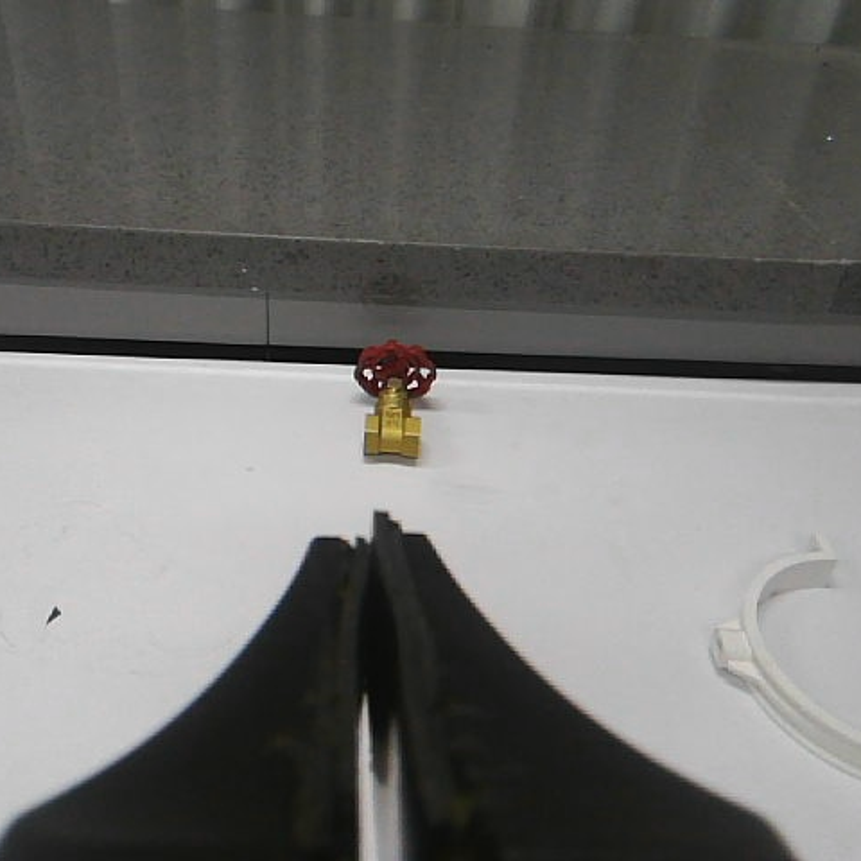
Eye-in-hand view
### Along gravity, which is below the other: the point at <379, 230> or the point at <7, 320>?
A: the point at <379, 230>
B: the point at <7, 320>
B

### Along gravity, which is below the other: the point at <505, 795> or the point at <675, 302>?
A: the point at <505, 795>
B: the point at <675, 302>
B

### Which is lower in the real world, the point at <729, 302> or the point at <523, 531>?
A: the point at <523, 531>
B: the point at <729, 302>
A

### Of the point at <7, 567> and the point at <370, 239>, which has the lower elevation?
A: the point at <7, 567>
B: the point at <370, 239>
A

